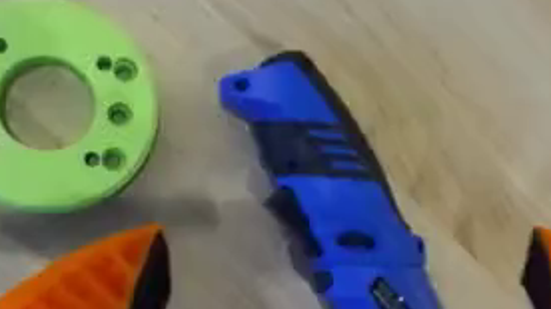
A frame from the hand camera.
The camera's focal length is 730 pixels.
camera range to point <142, 184>	13 inches.
point <142, 184> to the blue screwdriver seen at <366, 282> straight line	4 inches.
direct distance point <416, 250>–point <546, 86>	6 inches.
distance from camera to the blue screwdriver seen at <366, 282>	12 inches.
nearest to cam (point <416, 250>|point <546, 86>)	Point <416, 250>.
dist point <518, 274> to point <152, 122>	8 inches.
shallower of point <152, 122> and point <518, 274>	Point <152, 122>.
